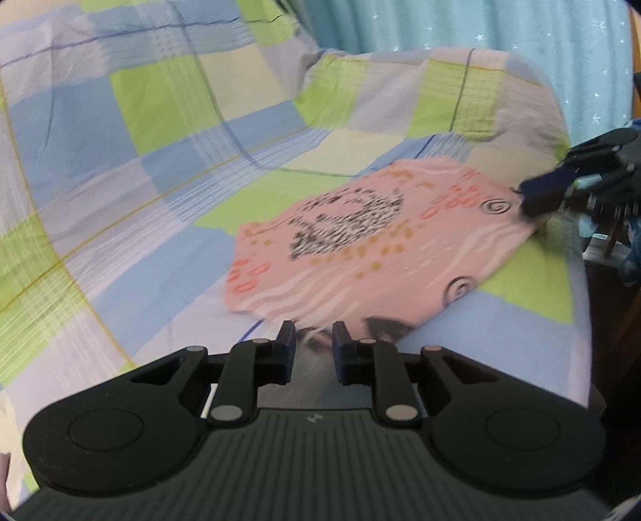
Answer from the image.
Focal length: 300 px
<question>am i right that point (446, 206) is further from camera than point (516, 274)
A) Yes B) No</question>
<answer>A</answer>
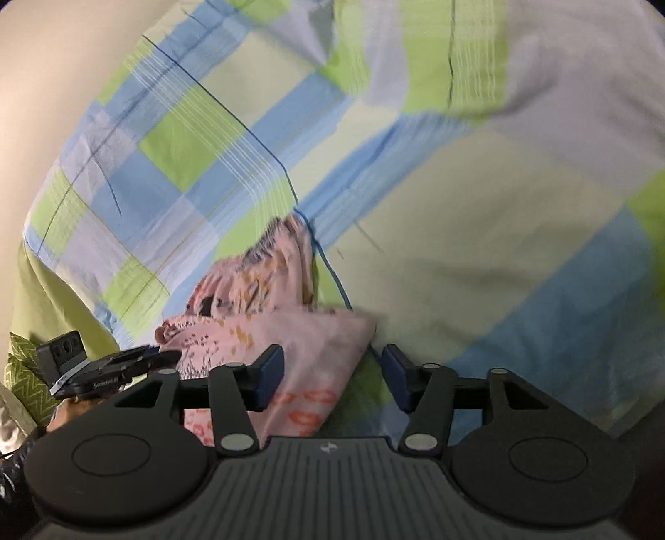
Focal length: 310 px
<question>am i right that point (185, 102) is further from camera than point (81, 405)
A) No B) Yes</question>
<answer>B</answer>
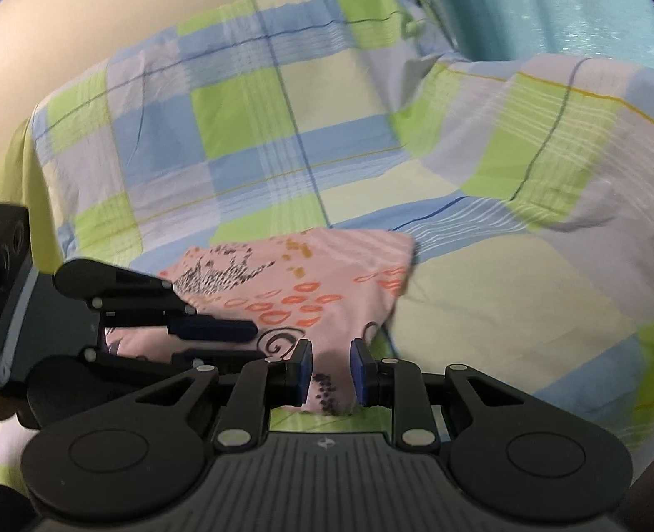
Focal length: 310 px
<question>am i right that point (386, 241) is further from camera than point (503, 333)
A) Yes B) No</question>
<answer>A</answer>
